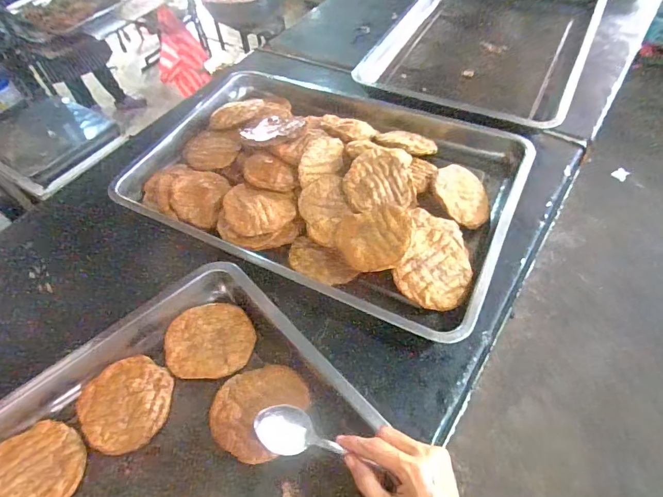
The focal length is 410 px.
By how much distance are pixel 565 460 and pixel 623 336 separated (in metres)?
0.564

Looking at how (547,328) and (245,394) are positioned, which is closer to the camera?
(245,394)

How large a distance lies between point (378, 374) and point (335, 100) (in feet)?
1.765

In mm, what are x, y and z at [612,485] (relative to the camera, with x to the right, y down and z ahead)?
(815, 687, 1189)

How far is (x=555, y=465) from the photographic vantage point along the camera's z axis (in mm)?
1210

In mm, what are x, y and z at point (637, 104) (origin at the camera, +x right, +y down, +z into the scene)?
(1716, -804, 2295)

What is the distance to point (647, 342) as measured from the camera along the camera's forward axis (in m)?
1.469

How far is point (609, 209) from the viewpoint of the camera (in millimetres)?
1789

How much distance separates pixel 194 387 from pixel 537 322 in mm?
1296

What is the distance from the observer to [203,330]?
527 mm

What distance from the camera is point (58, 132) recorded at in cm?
166.2

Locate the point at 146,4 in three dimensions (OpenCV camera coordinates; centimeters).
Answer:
(-96.1, -127.0, 213.2)

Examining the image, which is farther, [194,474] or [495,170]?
[495,170]

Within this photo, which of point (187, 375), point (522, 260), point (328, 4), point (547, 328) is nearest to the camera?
point (187, 375)

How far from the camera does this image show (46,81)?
6.758 ft

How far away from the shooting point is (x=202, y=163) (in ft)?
2.224

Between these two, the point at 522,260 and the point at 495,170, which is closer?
the point at 522,260

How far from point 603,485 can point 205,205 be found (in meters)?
1.354

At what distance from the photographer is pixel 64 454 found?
448mm

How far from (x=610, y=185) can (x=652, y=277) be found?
0.464m

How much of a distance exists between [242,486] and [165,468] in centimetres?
9.0

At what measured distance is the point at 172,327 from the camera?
0.544m

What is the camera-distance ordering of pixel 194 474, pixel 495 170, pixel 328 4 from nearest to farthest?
pixel 194 474, pixel 495 170, pixel 328 4
